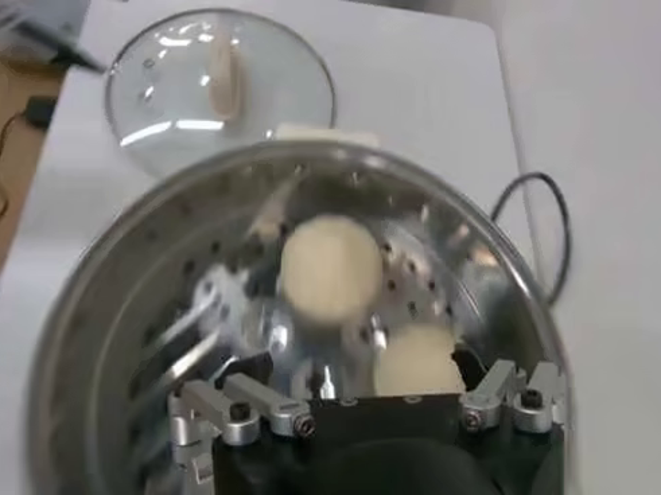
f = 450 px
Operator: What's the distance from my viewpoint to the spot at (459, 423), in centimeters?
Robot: Roughly 15.0 cm
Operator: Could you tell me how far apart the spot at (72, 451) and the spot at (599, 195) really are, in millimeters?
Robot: Roughly 498 mm
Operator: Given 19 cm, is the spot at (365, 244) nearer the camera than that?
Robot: No
